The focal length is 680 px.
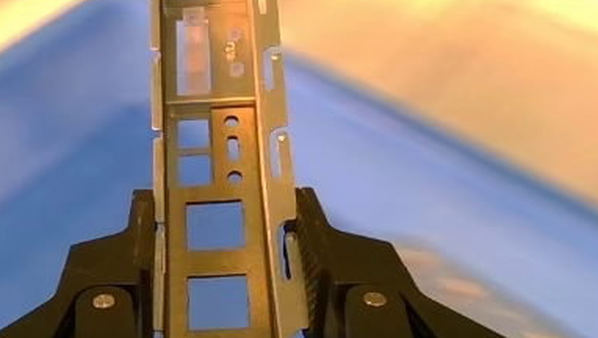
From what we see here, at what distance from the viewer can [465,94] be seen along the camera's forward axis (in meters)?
0.45

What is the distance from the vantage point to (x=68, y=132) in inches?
13.57

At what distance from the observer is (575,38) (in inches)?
19.22

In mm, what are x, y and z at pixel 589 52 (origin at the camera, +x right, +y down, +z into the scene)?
(183, -74, 479)

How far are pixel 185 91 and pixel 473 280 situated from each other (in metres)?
0.18

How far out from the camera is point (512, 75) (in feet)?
1.51

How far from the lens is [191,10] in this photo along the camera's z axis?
18.2 cm

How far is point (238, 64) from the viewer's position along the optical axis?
17.9 cm

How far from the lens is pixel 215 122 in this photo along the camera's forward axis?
0.17m

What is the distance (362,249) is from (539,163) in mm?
297

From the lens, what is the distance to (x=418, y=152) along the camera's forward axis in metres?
0.30

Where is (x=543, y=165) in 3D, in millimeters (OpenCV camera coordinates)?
(134, -1, 409)

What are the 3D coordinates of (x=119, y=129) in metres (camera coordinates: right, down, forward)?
(-0.099, -0.022, 0.366)

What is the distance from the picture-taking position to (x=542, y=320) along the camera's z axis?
298mm

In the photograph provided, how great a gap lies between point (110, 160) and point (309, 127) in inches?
4.28
